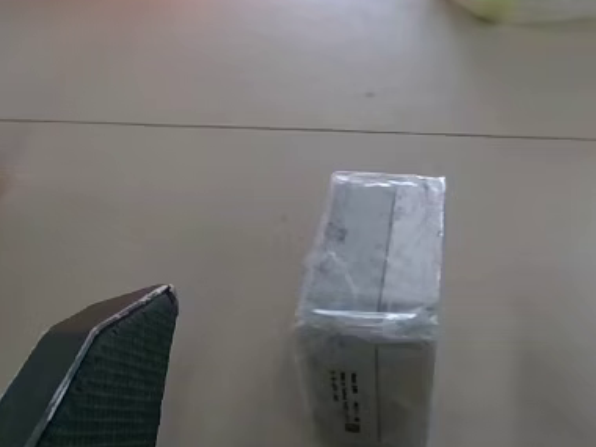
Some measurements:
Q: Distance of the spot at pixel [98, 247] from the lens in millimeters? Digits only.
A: 171
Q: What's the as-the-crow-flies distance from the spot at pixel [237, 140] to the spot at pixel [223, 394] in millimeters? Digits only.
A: 105
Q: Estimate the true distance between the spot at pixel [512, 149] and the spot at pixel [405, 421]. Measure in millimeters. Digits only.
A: 116
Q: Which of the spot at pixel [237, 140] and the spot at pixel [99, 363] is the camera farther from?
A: spot at pixel [237, 140]
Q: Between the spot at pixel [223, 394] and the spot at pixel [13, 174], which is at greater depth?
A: spot at pixel [13, 174]
